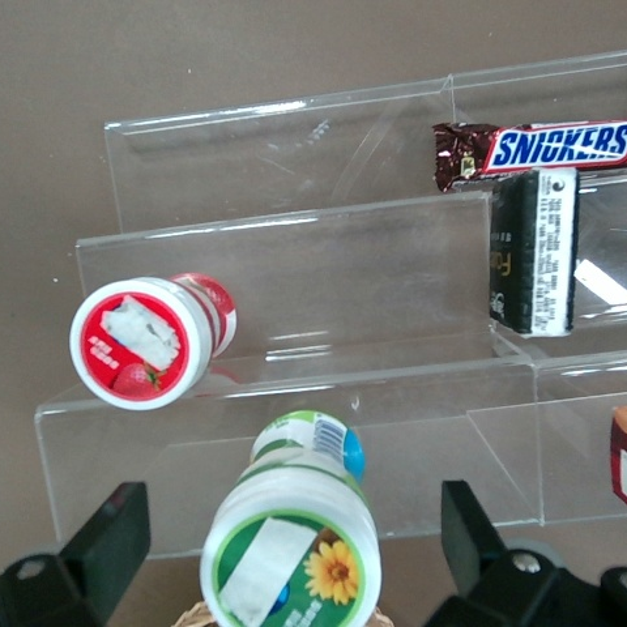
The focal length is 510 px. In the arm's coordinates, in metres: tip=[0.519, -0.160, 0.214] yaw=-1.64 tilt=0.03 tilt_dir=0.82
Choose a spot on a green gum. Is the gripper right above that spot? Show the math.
Green gum: pixel (290, 547)
Where the gripper would land: (297, 487)
Offset right in the image ~ -0.001 m
Offset up in the image ~ -0.013 m
Image right, in the arm's axes = (cos(yaw), sin(yaw)) = (cos(-1.64), sin(-1.64)) = (-0.069, -0.998)
Image up, in the arm's axes = (-sin(yaw), cos(yaw)) = (0.998, -0.069)
Move = offset right * image right + offset up * image up = -0.001 * (-0.069, -0.998) + (-0.013) * (0.998, -0.069) = (-0.013, 0.002) m
Target = tip + move = (0.519, -0.160) + (-0.013, 0.002) = (0.506, -0.158) m
Distance to move = sqrt((-0.013)**2 + 0.002**2) = 0.013 m
Lined up (within 0.02 m)? 0.013 < 0.02, so yes
